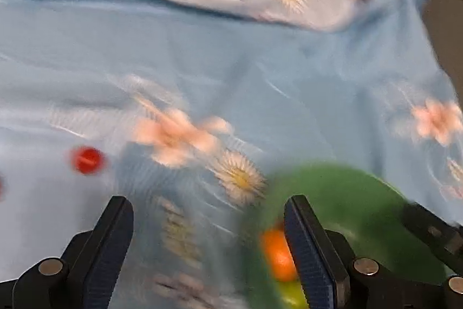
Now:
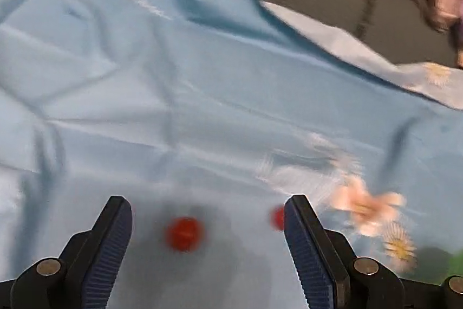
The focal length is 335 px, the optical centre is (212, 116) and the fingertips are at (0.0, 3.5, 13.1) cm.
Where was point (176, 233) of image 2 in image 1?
out of view
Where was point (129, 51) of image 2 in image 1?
out of view
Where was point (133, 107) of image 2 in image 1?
out of view
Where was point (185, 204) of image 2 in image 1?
out of view
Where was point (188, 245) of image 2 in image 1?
out of view
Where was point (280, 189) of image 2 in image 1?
[76, 133]
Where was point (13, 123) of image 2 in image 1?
out of view
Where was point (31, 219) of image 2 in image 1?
out of view
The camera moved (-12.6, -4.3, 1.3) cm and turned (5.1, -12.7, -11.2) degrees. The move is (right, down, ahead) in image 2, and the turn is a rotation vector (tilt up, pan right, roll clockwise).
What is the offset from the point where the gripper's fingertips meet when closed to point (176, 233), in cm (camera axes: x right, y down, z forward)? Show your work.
In image 1: out of view, so can't triangulate
Depth ≈ 23.5 cm
Right of the camera ≈ -2.6 cm
Down from the camera ≈ 8.6 cm
From the fingertips = (right, down, depth) - fingertips = (-2.6, 8.6, 23.5) - (0.0, 3.5, 13.1) = (-2.6, 5.1, 10.4) cm
Would the fingertips close on that exact spot? no
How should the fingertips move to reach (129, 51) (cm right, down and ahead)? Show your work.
In image 1: out of view, so can't triangulate
Depth ≈ 35.9 cm
Right of the camera ≈ -9.2 cm
Down from the camera ≈ -7.2 cm
From the fingertips = (right, down, depth) - fingertips = (-9.2, -7.2, 35.9) - (0.0, 3.5, 13.1) = (-9.2, -10.7, 22.8) cm
Would the fingertips close on that exact spot? no
